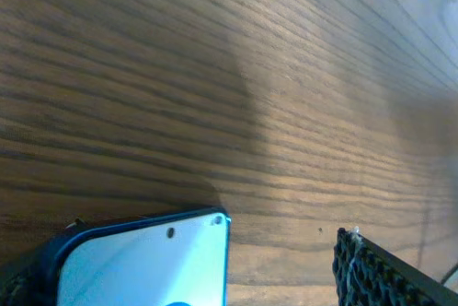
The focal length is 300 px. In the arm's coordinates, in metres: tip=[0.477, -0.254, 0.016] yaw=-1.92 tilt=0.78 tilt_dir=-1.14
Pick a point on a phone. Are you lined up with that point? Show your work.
Phone: at (147, 263)
Where the gripper would land if it went straight down: (188, 239)
Offset right in the picture ≈ -0.016 m
Offset up in the picture ≈ -0.005 m
Picture right, in the arm's axes = (cos(yaw), sin(yaw)) = (cos(-1.92), sin(-1.92)) = (-0.342, -0.940)
Picture up, in the arm's axes = (-sin(yaw), cos(yaw)) = (0.940, -0.342)
Move = offset right · picture right + offset up · picture up = -0.016 · (-0.342, -0.940) + (-0.005) · (0.940, -0.342) = (0.001, 0.017) m
Goal = tip + move = (0.477, -0.254) + (0.001, 0.017) = (0.478, -0.237) m
Length of the move = √(0.001² + 0.017²) = 0.017 m
Lined up (within 0.02 m)? 0.017 < 0.02, so yes
